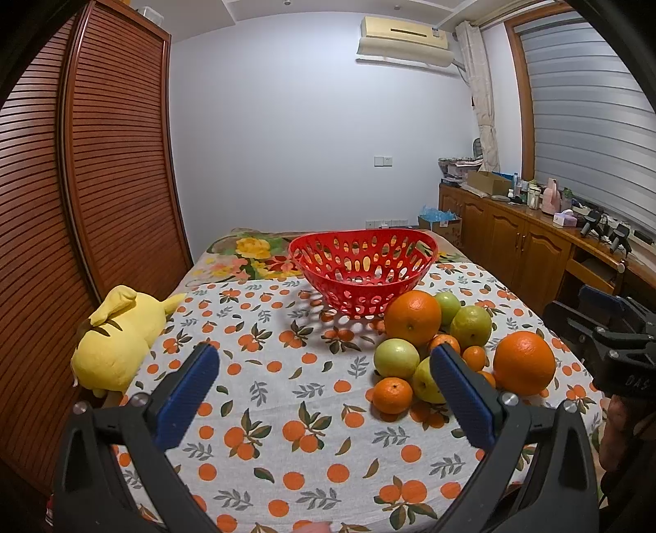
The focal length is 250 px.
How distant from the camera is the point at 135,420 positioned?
0.164ft

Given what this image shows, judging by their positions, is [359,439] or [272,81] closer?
[359,439]

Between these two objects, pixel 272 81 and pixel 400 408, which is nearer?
pixel 400 408

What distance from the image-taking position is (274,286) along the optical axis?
1.681ft

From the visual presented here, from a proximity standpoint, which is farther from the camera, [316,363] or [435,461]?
[316,363]

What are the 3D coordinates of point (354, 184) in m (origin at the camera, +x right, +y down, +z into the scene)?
(0.256, -0.803, 2.191)

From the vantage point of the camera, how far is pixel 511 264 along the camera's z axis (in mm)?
1330

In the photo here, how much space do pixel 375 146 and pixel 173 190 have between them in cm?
170.8

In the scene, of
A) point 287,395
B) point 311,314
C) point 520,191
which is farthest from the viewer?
point 520,191

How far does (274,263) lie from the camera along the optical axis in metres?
1.277

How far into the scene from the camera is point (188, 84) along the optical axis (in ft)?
5.112

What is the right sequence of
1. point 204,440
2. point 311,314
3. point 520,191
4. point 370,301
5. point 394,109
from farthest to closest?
point 394,109 > point 520,191 > point 311,314 > point 370,301 > point 204,440

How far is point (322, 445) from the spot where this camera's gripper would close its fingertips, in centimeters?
16.1

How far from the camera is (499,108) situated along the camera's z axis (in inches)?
57.42

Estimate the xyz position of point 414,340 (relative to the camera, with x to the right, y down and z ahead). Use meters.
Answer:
(0.109, 0.084, 0.289)

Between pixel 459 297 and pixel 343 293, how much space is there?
24.4cm

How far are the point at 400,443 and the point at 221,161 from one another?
2357mm

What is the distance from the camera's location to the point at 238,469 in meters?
0.181

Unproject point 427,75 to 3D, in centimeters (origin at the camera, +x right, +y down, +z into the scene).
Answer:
(96.4, -186.1, 168.9)

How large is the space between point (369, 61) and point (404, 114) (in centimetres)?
60.6

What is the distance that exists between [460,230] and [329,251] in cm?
179.7

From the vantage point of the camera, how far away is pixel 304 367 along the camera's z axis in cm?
31.4

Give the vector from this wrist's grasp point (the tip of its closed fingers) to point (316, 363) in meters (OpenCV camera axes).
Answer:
(-0.012, 0.086, 0.189)

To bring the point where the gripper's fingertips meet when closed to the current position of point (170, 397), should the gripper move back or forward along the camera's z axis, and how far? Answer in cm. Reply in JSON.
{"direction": "back", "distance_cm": 6.5}

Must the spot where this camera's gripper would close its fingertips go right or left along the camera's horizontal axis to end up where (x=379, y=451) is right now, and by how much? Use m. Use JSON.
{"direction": "right", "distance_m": 0.053}

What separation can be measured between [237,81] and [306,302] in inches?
87.50

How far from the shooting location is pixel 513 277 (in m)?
1.327
